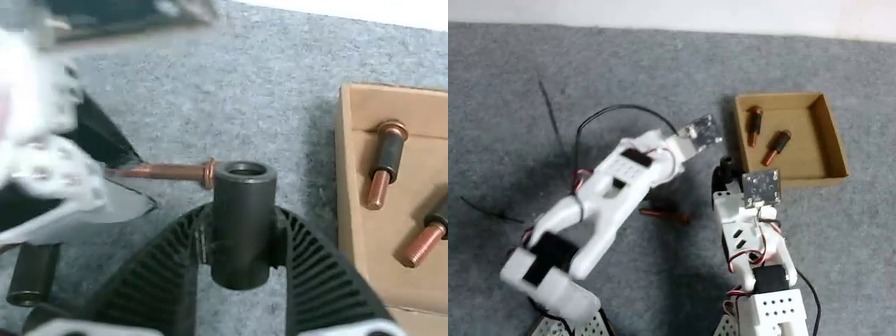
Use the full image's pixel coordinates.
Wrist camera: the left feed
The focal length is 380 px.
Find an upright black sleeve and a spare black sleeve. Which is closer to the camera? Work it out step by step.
Upright black sleeve: pixel (240, 192), depth: about 10.9 cm
Spare black sleeve: pixel (27, 279), depth: about 18.4 cm
Depths: 10.9 < 18.4
Closer: upright black sleeve
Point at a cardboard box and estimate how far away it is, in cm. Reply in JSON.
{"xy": [422, 108], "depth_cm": 26.7}
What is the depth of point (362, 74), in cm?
33.8
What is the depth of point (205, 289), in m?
0.197
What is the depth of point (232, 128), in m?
0.282
